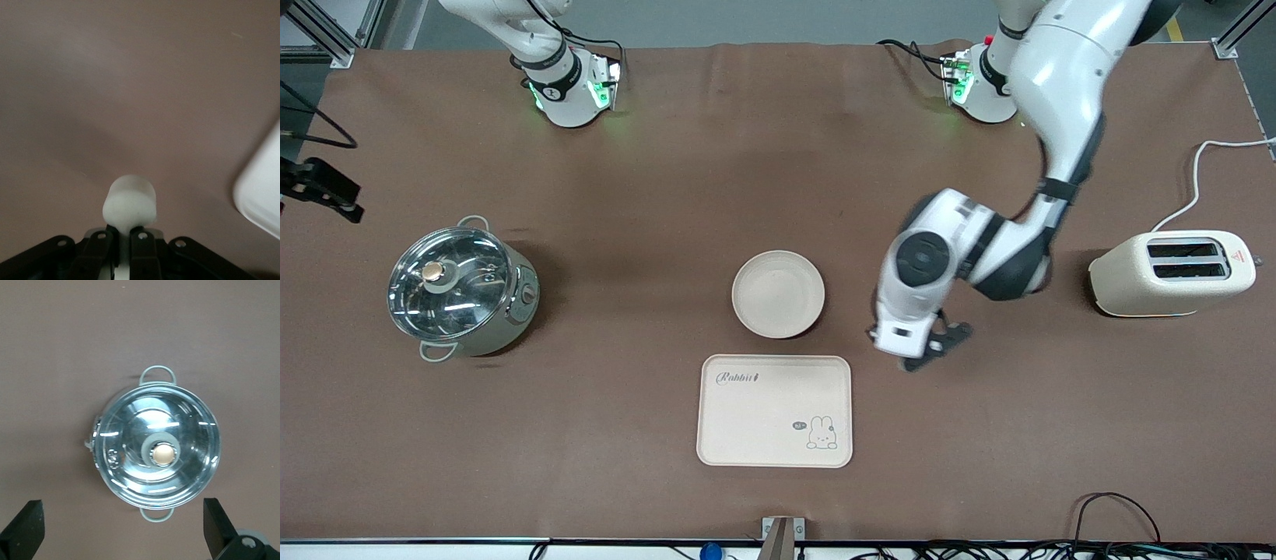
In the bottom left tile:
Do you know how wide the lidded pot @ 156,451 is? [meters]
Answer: It measures about 0.246m.
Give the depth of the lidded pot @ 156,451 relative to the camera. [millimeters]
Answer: It's roughly 472mm from the lens.
